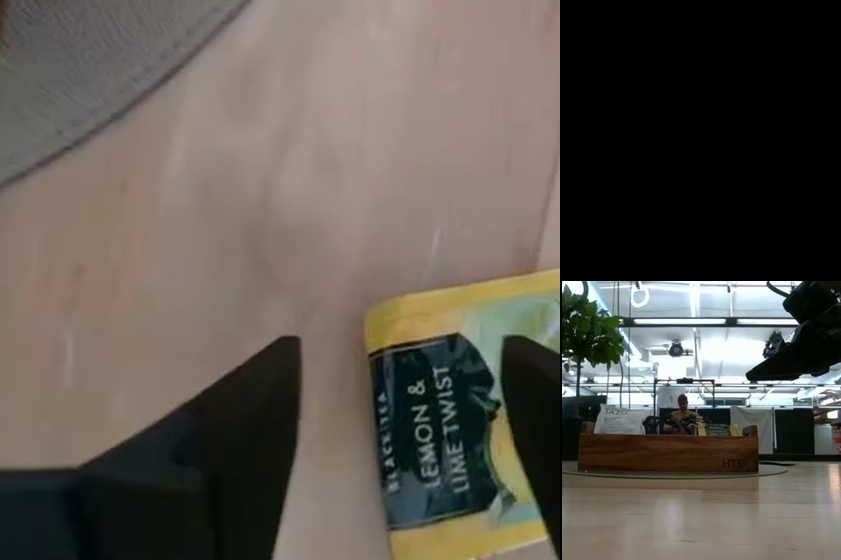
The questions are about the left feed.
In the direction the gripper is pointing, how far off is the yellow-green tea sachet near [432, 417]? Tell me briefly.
The gripper's remaining advance to be level with the yellow-green tea sachet near [432, 417] is 1.5cm.
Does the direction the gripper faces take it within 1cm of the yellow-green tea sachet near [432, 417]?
No
